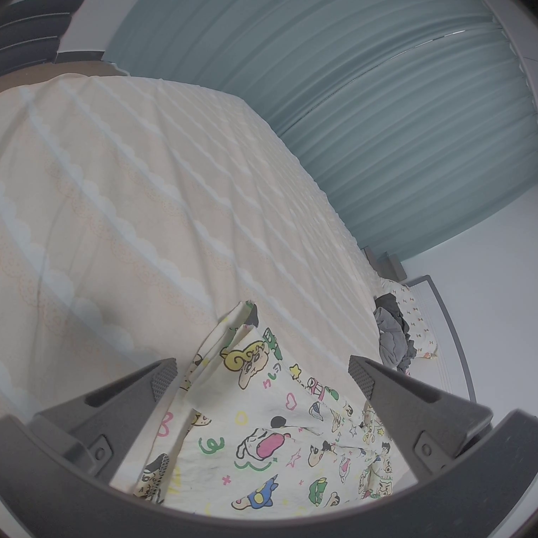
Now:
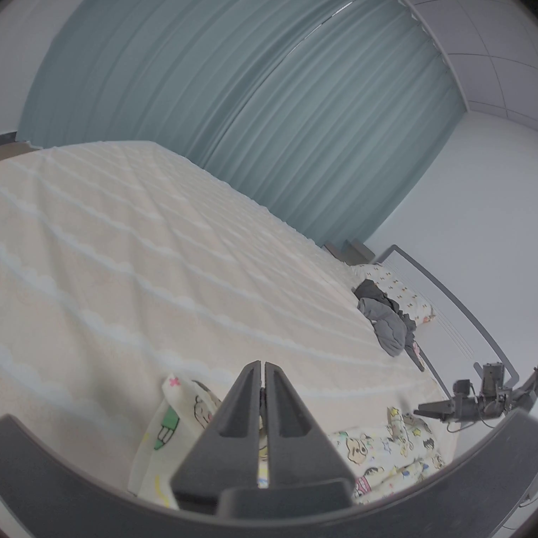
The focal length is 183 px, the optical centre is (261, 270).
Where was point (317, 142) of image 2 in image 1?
[394, 150]
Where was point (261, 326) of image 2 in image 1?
[302, 284]
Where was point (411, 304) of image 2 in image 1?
[420, 336]
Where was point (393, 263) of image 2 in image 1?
[420, 292]
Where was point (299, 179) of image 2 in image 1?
[364, 178]
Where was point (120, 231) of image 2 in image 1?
[222, 173]
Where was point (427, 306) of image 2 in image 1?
[433, 343]
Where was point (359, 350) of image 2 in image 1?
[362, 343]
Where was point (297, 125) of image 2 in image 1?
[380, 127]
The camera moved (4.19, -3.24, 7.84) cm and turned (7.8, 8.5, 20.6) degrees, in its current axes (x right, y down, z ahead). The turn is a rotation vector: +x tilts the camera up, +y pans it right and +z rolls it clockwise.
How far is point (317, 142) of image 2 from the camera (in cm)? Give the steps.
In image 1: (394, 150)
Lens distortion: too large to triangulate
Depth by eye ≈ 114.1 cm
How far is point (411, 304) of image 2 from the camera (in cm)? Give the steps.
In image 1: (420, 336)
Lens distortion: too large to triangulate
Depth by eye ≈ 103.4 cm
